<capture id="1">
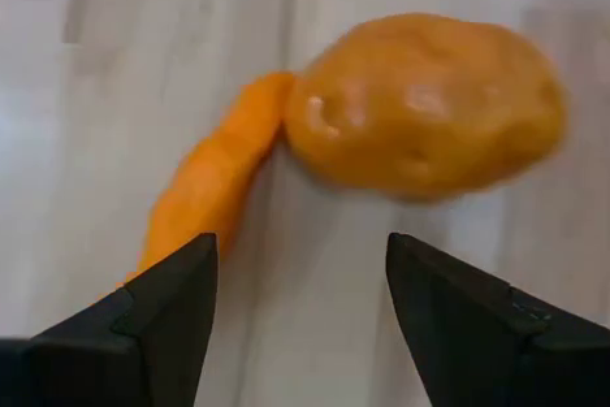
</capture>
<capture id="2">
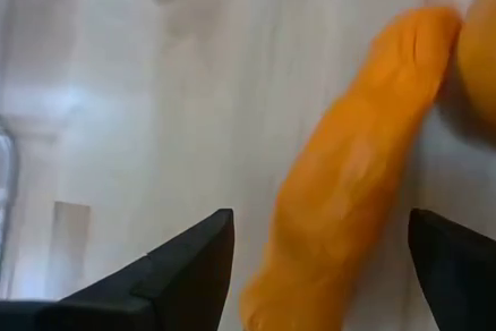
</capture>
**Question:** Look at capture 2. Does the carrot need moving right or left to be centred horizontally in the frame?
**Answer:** Left.

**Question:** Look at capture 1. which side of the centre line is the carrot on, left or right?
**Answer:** Left.

